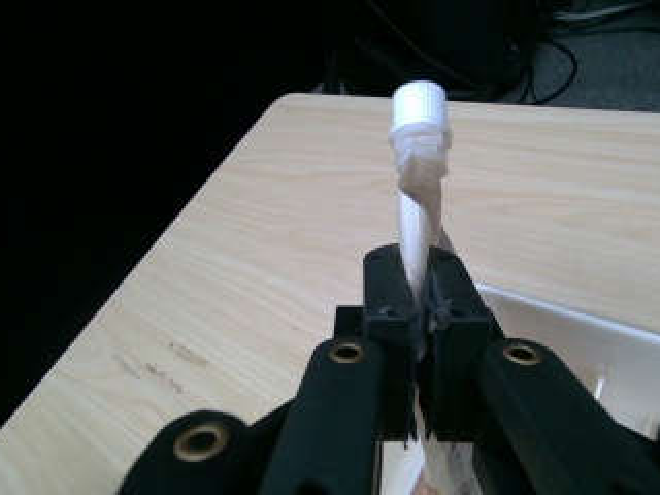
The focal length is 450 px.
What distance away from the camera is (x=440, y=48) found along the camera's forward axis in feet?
4.149

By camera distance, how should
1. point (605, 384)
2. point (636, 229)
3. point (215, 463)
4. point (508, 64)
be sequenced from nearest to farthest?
point (215, 463), point (605, 384), point (636, 229), point (508, 64)

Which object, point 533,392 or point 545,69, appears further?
point 545,69

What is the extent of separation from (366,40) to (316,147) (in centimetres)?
96.1

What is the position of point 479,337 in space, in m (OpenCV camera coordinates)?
(0.025, 0.015, 0.073)

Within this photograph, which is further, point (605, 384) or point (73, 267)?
point (73, 267)

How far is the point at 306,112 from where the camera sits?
20.03 inches

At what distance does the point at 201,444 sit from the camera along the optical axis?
0.057 metres

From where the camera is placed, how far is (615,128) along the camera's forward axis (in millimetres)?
320

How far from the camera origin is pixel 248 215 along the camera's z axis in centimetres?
44.5

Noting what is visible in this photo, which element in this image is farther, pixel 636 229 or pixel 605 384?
pixel 636 229

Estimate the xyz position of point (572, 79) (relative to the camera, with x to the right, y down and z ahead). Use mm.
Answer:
(726, -504, 1286)

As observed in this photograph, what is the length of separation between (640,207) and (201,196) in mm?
408

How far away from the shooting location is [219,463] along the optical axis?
0.171ft

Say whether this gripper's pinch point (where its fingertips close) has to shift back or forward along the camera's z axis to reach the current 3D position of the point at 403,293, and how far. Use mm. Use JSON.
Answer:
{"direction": "back", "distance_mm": 28}

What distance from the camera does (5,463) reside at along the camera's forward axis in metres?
0.389

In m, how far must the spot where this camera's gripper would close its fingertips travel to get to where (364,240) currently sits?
0.252

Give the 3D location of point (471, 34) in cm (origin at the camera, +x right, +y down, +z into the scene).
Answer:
(39.5, -59.7, 122.1)

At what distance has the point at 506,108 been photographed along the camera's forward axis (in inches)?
14.99

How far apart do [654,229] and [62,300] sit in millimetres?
685

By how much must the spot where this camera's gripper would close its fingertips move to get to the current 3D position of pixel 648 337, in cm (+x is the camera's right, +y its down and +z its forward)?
(9.8, 2.6, 4.2)

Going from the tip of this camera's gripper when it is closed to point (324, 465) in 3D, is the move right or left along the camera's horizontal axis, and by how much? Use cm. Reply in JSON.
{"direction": "left", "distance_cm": 1.8}

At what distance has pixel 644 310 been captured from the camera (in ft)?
0.797

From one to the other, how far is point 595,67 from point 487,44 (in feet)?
1.133

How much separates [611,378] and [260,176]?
0.372 metres

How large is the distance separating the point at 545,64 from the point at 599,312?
1378 millimetres

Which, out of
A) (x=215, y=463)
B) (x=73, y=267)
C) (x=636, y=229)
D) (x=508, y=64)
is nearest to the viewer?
(x=215, y=463)
